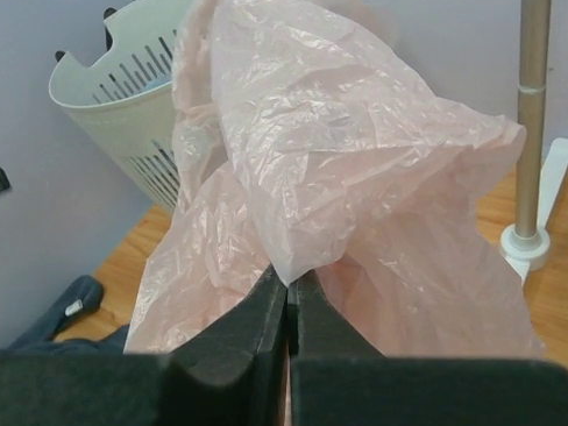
The point at 242,1 further away than the point at 37,107? Answer yes or no.
no
What is the distance between the camera and the point at 504,210, in cm? Tell me briefly.
Its depth is about 66.0 cm.
Using depth, how far is the point at 242,1 from the point at 130,231, in cm? Tell me briefly.
They're about 80.5 cm apart.
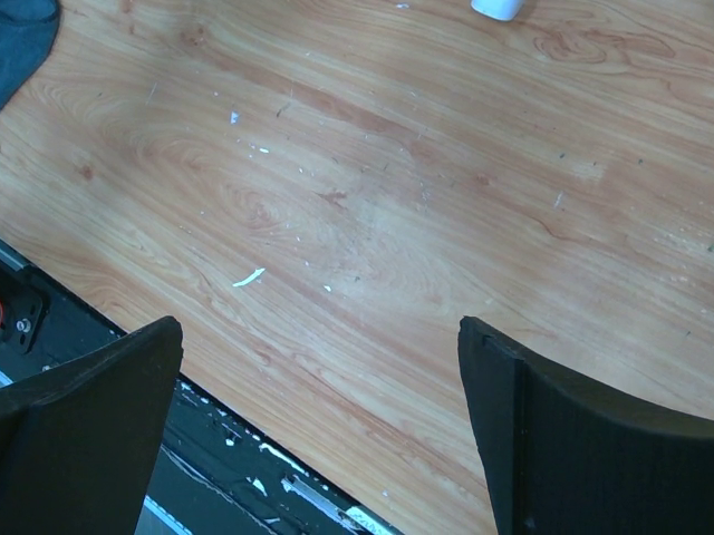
The point at 205,503 further away than the point at 597,112? Answer yes or no.
yes
What is the distance between the camera and the point at 634,205, in cm? Tell me briefly.
Its depth is about 30.9 cm.
Using depth, how far is the point at 177,191 from the point at 706,38, in cm? Tell me briefly.
They're about 39.8 cm apart.
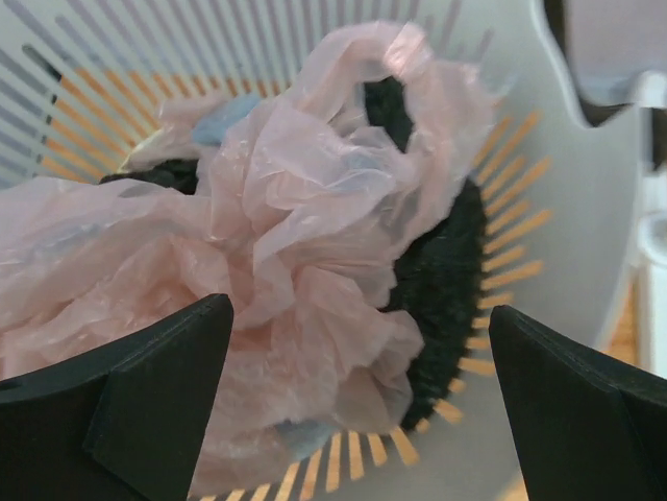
The point at 637,21 further away than the point at 558,374? Answer yes or no.
yes
What is the distance between the camera and the point at 571,219, in cm? Tell me briefly.
Its depth is about 18.4 cm.
Using depth, how far is the point at 571,219 from the point at 29,71, in cm? Tell me briefly.
They're about 31.9 cm apart.
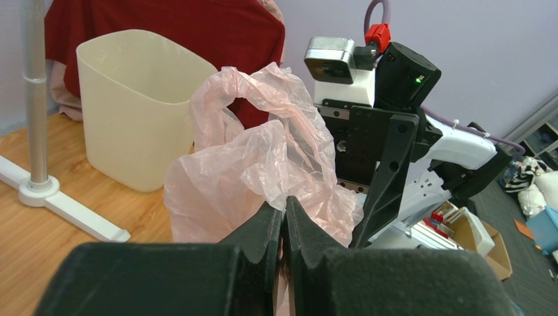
The point at 74,32 further away than the point at 195,160? Answer yes or no.
yes
What is the distance between the camera and the point at 487,205, in cm? Tell me briefly.
Its depth is about 322.2 cm.
Using depth, how far is the point at 148,60 from the point at 74,32, in cm? Tell me briefly.
They're about 13.4 cm apart.
